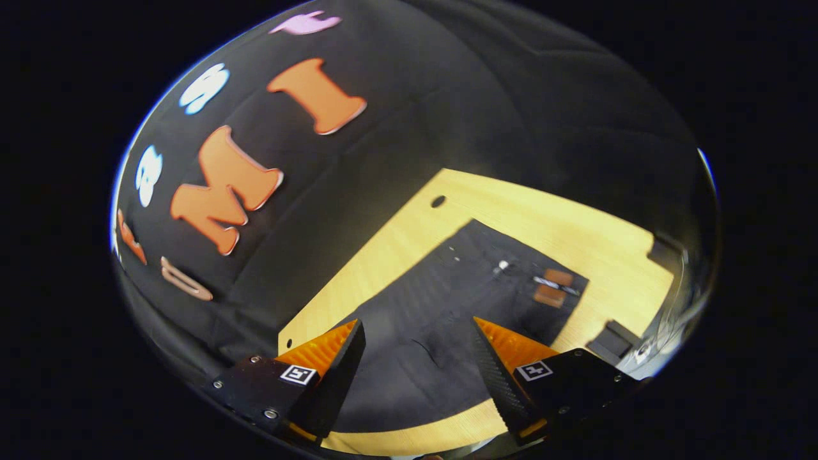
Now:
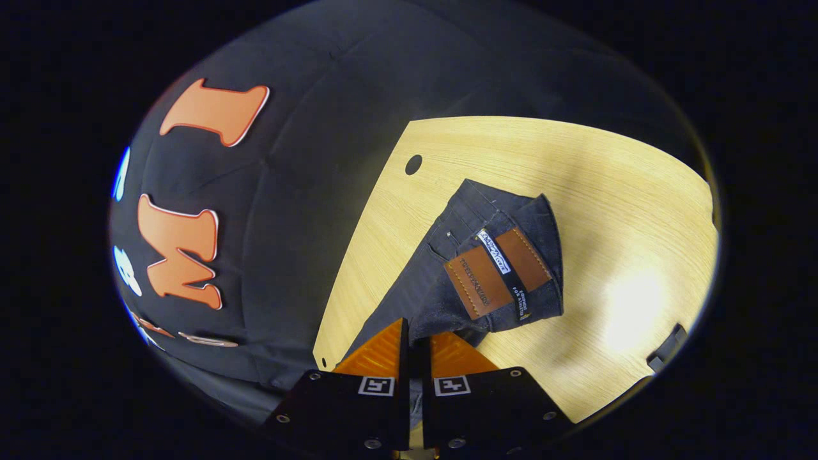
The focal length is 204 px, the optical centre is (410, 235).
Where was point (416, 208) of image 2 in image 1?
[440, 226]
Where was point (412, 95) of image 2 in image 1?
[456, 148]
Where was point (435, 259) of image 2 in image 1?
[448, 257]
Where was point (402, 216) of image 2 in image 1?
[426, 230]
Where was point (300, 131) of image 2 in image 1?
[371, 146]
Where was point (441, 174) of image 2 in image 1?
[463, 209]
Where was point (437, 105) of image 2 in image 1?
[470, 161]
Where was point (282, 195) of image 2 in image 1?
[335, 187]
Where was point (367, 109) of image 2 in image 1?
[422, 148]
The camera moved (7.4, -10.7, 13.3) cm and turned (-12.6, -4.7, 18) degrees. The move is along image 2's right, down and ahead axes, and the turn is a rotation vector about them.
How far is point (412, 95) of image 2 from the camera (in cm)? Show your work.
Same point in image 1: (456, 148)
Lens distortion: too large to triangulate
Depth by eye ≈ 45.2 cm
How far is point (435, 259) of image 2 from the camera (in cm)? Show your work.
Same point in image 1: (448, 257)
Lens distortion: small
Without the rotation = (448, 257) rotated by (12.6, 4.7, -18) degrees = (464, 197)
Parallax in y = 197 − 259 = -62 px
Pixels from centre = 197 − 235 = -38 px
Depth = (focal length × move down − pixels from centre × move ahead) / parallax = (204 × (-10.7) − (-38) × 13.3) / (-62) = (-2182.8 − (-505.4)) / (-62) = -1677.4 / (-62) = 27.1 cm
